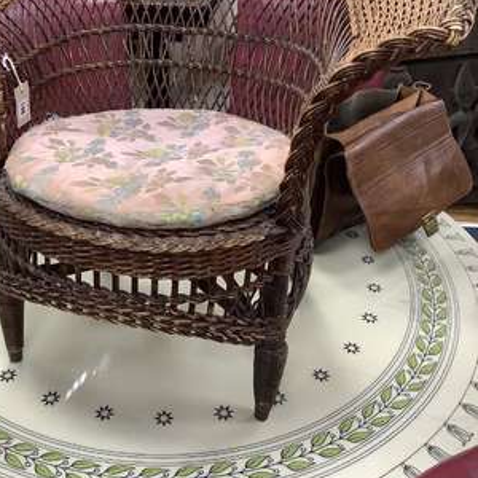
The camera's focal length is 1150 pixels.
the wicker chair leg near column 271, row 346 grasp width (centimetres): 4
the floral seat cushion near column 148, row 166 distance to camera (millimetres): 1709
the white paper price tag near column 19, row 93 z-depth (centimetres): 183
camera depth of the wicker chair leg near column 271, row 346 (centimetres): 163
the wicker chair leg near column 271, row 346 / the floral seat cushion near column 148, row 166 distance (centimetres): 32
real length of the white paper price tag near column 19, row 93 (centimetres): 11
